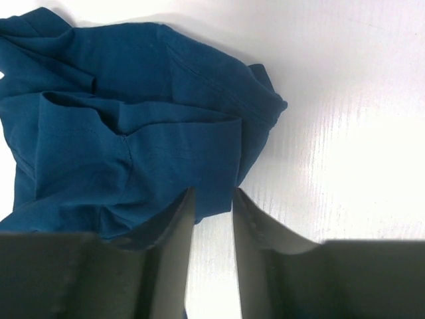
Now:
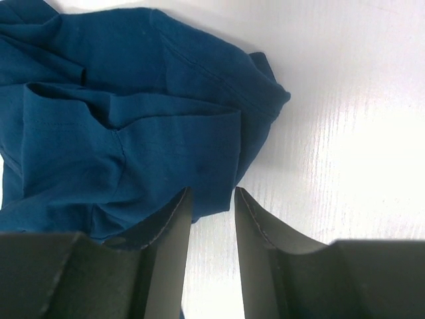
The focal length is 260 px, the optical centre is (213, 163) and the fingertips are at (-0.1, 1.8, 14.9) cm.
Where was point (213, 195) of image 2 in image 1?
[215, 196]
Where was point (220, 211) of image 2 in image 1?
[222, 211]
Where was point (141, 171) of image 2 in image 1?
[147, 174]
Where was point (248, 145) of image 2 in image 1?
[248, 150]
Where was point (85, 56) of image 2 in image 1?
[96, 66]
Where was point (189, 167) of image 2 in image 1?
[193, 170]
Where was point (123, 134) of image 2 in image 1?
[131, 139]
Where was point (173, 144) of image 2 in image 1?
[178, 149]
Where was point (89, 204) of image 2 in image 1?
[98, 205]
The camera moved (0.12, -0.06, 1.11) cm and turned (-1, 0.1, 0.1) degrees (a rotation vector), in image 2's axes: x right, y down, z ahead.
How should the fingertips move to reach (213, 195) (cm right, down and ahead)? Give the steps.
Match in image 1: (215, 196)
Lens distortion: small
Corrected for the turn = (215, 196) rotated by (1, -0.1, -0.1) degrees = (215, 191)
Parallax in y = 191 - 195 = -4 px, too small to triangulate
Estimated depth ≈ 15.6 cm
Right of the camera = (x - centre x) × depth / focal length = (213 - 213) × 15.6 / 260 = 0.0 cm
Down from the camera = (y - centre y) × depth / focal length = (195 - 163) × 15.6 / 260 = 1.9 cm
Offset = (right, down, depth) - fingertips = (0.0, 1.9, 15.6) - (-0.1, 1.8, 14.9) = (0.1, 0.1, 0.7) cm
Would closing now pinch that exact spot? yes
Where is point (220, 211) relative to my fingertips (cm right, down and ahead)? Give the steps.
Match in image 1: (222, 211)
Lens distortion: small
Corrected for the turn = (222, 211) rotated by (1, -0.1, -0.1) degrees = (222, 206)
Parallax in y = 206 - 211 = -5 px, too small to triangulate
Estimated depth ≈ 16.0 cm
Right of the camera = (x - centre x) × depth / focal length = (220 - 213) × 16.0 / 260 = 0.4 cm
Down from the camera = (y - centre y) × depth / focal length = (211 - 163) × 16.0 / 260 = 3.0 cm
Offset = (right, down, depth) - fingertips = (0.4, 3.0, 16.0) - (-0.1, 1.8, 14.9) = (0.5, 1.2, 1.1) cm
Would closing now pinch that exact spot? maybe
